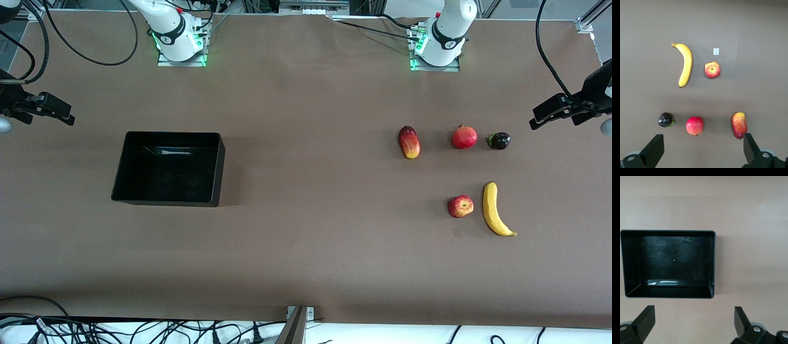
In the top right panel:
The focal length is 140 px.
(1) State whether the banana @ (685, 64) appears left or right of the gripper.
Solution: left
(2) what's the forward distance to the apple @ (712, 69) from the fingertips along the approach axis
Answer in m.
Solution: around 0.395 metres
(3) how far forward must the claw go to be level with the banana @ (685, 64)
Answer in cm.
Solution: around 41.0 centimetres
